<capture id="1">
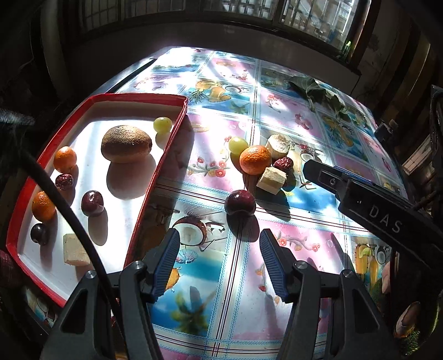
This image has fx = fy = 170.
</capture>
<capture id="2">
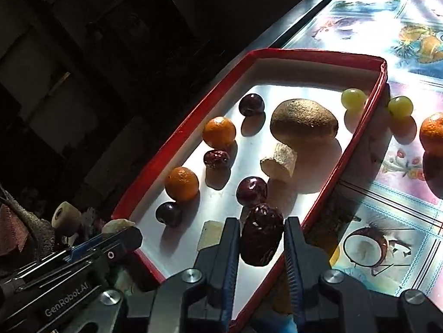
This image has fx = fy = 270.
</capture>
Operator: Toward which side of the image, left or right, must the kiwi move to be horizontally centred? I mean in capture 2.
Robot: left
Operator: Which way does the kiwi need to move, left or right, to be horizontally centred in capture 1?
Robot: right
